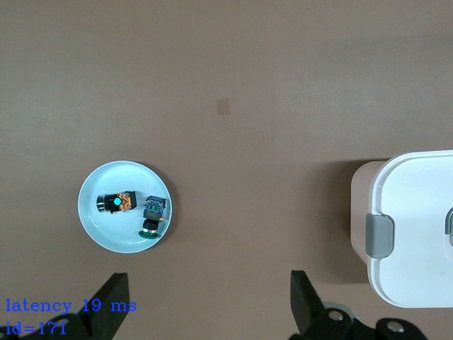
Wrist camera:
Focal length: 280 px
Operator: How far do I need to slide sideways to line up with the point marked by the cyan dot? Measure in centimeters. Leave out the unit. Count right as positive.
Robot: -20.1
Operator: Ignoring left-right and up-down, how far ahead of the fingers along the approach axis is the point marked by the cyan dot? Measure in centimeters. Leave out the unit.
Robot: 35.3
